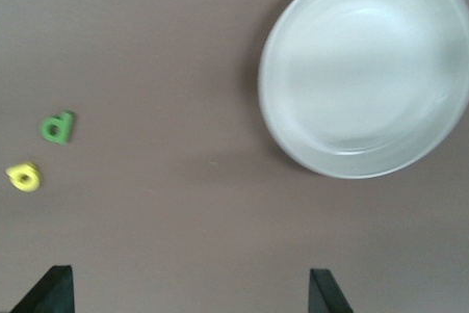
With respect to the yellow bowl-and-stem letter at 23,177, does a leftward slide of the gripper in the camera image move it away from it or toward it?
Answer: Toward it.
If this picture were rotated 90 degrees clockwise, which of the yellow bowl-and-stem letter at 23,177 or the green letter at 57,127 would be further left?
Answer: The yellow bowl-and-stem letter.
